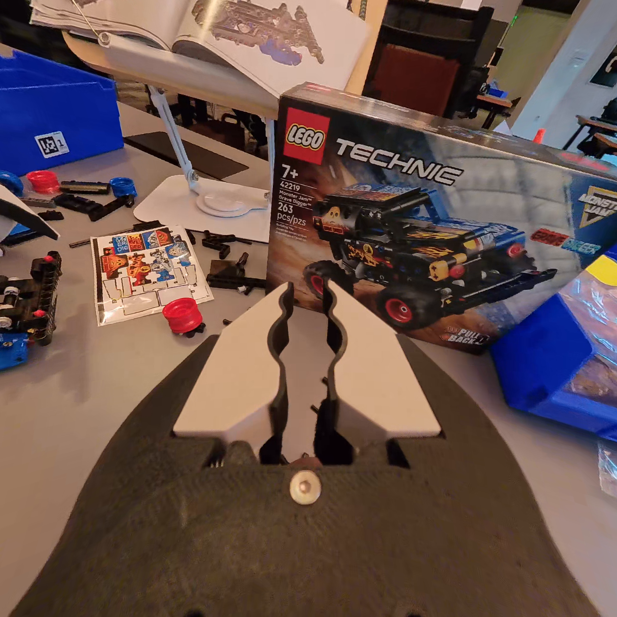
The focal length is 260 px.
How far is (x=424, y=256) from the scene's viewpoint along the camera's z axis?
22.7 centimetres

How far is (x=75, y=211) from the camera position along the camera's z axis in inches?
13.89

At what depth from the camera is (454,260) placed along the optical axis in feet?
0.735

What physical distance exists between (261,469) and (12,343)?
267 mm

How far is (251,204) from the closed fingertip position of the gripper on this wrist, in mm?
340

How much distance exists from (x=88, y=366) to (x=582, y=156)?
430mm

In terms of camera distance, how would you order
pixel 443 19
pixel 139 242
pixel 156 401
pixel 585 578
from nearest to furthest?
pixel 156 401
pixel 585 578
pixel 139 242
pixel 443 19

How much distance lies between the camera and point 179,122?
2.287 m

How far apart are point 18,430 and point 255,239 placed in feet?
0.981

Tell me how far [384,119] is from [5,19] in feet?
10.105

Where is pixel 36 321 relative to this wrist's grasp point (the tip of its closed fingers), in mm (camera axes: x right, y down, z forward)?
(-194, 24, 31)

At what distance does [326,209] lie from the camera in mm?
217

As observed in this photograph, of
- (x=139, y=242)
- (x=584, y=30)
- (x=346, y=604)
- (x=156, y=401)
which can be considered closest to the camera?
(x=346, y=604)

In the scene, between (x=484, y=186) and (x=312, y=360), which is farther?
(x=312, y=360)

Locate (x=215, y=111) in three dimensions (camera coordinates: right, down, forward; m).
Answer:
(-0.868, -1.834, 2.408)

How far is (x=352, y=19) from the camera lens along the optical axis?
0.274 m

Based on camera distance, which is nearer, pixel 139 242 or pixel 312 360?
pixel 312 360

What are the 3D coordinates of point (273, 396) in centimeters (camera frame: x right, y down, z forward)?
(-1.0, 2.4, 7.2)

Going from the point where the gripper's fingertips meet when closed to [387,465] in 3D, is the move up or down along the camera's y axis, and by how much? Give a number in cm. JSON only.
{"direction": "down", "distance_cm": 4.9}

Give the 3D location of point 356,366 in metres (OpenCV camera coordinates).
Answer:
(0.015, 0.018, 0.081)

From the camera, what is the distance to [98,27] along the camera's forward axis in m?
0.265

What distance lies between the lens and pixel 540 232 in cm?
19.4

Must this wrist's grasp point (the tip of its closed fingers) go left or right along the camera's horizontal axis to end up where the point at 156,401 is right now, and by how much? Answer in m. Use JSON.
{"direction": "left", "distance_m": 0.041}

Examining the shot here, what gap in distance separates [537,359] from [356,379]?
253 millimetres

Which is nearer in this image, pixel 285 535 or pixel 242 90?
pixel 285 535

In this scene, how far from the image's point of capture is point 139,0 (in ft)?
0.835

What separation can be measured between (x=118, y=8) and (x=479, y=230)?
408 millimetres
